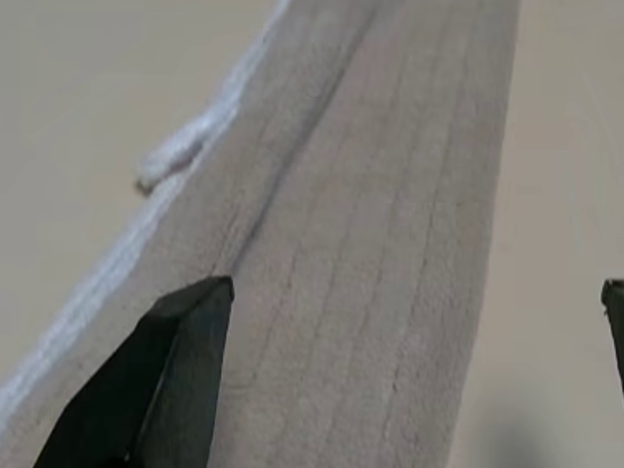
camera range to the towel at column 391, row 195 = 20.3 centimeters.
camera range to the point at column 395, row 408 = 15.8 centimeters.
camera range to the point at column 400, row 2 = 28.7 centimeters.
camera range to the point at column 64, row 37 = 29.5 centimeters.
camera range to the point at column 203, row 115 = 23.9 centimeters.
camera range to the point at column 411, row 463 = 14.8 centimeters.
